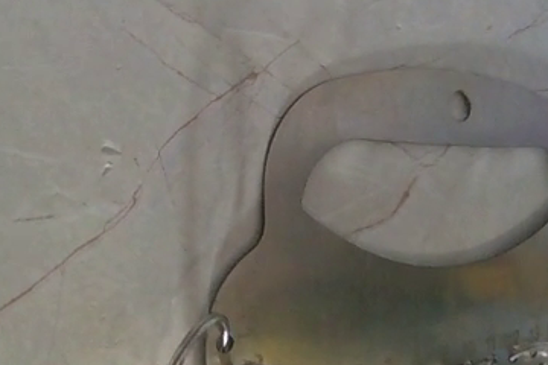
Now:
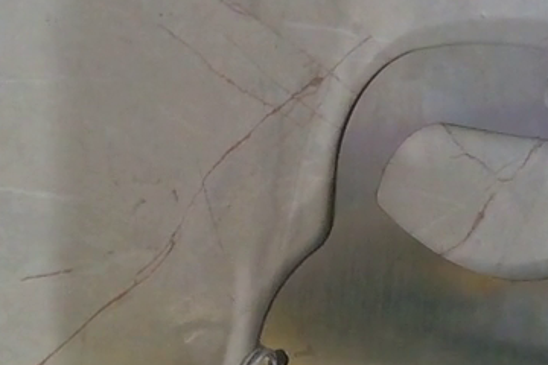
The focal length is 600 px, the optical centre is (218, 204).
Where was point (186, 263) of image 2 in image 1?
[146, 217]
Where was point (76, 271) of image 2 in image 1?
[57, 217]
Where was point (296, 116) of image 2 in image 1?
[236, 103]
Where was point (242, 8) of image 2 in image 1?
[189, 17]
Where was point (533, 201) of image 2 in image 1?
[455, 185]
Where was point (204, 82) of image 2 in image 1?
[159, 74]
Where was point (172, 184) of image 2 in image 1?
[134, 153]
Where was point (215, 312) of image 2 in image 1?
[171, 259]
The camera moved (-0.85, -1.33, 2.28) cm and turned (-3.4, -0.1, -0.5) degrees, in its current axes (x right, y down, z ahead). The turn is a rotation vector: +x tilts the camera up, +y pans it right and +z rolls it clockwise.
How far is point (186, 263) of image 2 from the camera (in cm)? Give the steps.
Match in image 1: (146, 217)
Lens distortion: small
With the camera's turn undone = (146, 217) rotated by (3.4, 0.1, 0.5) degrees = (147, 181)
Shift in y = 181 − 263 = -82 px
Pixels from centre = 181 − 204 = -23 px
Depth = (focal length × move down − pixels from centre × move ahead) / shift = (600 × (-1.33) − (-23) × 2.28) / (-82) = (-798 − (-52.44)) / (-82) = -745.56 / (-82) = 9.1 cm
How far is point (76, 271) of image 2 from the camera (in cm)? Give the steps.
Match in image 1: (57, 217)
Lens distortion: small
With the camera's turn undone = (57, 217) rotated by (3.4, 0.1, 0.5) degrees = (58, 180)
Shift in y = 180 − 271 = -91 px
Pixels from centre = 180 − 204 = -24 px
Depth = (focal length × move down − pixels from centre × move ahead) / shift = (600 × (-1.33) − (-24) × 2.28) / (-91) = (-798 − (-54.72)) / (-91) = -743.28 / (-91) = 8.2 cm
